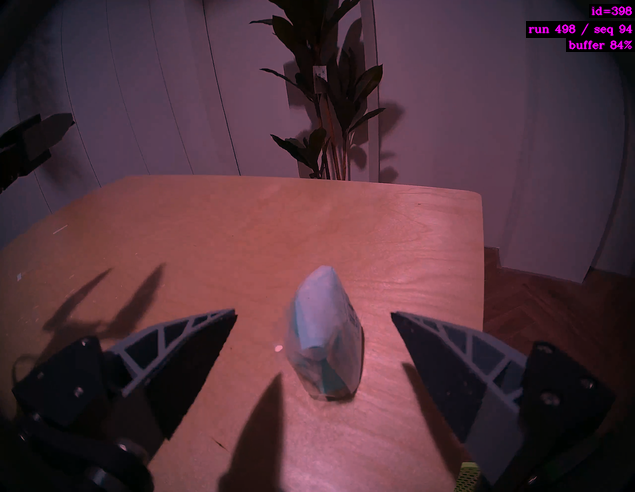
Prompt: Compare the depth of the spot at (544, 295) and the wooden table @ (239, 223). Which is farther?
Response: The spot at (544, 295), it's more distant.

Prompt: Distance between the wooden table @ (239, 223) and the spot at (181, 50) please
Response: That's roughly 208.4 centimeters.

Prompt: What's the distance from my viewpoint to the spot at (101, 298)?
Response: Approximately 23.8 centimeters.

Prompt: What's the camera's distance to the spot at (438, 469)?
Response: The spot at (438, 469) sits about 9.2 centimeters away.

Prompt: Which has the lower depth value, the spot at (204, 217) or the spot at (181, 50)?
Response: Pretty sure it's the spot at (204, 217).

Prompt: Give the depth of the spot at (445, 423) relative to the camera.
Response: That's 11.0 centimeters.

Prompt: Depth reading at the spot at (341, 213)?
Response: 33.1 centimeters.

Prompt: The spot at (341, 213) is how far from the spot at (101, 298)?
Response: My estimate is 31.1 centimeters.

